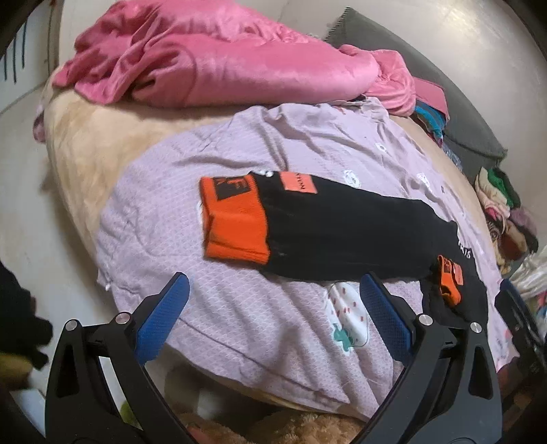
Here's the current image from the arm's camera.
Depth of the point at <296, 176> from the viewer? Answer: Around 234 mm.
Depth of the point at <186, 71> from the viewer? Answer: Around 177 mm.
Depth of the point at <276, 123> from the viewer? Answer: Around 272 mm.
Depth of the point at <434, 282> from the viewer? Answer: Around 239 mm.
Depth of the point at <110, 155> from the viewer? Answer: Around 167 mm.
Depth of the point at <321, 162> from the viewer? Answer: Around 285 mm.
